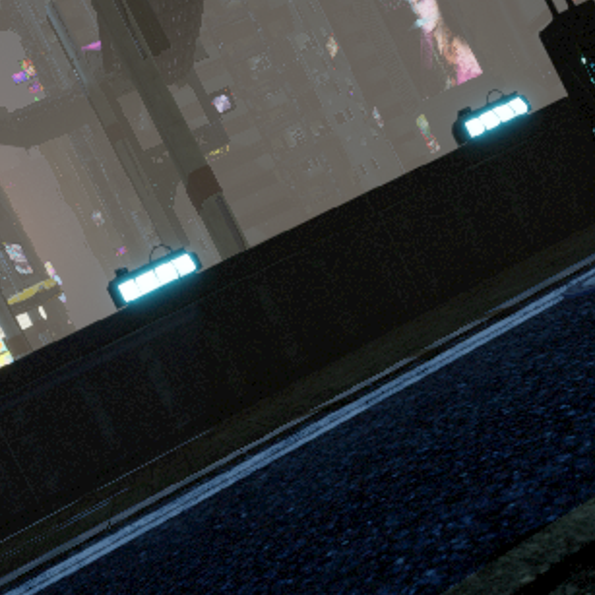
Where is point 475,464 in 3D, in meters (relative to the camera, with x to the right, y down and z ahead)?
(0.70, 0.66, 2.44)

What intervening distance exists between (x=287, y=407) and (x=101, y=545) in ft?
8.98

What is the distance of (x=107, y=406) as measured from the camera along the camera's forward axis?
7.97 meters

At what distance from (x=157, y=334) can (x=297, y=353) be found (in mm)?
1954

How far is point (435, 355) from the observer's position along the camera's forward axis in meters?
5.54

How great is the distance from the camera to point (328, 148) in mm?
72555

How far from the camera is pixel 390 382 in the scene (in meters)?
5.11

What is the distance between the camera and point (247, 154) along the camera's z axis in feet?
208

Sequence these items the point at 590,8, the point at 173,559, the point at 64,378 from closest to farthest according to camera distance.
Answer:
the point at 173,559 < the point at 64,378 < the point at 590,8

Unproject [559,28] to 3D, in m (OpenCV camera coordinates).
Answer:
(3.77, -3.87, 9.71)

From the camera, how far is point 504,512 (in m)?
1.92

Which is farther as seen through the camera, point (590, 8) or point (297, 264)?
point (590, 8)

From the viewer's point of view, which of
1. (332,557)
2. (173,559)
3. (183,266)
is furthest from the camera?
(183,266)

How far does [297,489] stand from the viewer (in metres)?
3.29

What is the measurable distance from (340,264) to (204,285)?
1.97 meters

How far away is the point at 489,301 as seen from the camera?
714 cm

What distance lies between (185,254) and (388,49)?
68537mm

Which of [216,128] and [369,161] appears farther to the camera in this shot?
[369,161]

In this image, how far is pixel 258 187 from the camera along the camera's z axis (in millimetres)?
63265

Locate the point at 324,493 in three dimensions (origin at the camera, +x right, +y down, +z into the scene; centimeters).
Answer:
(13, 97, 299)

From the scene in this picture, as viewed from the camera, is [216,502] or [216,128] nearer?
[216,502]

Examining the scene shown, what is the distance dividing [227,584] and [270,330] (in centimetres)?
630

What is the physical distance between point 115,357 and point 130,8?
19789mm
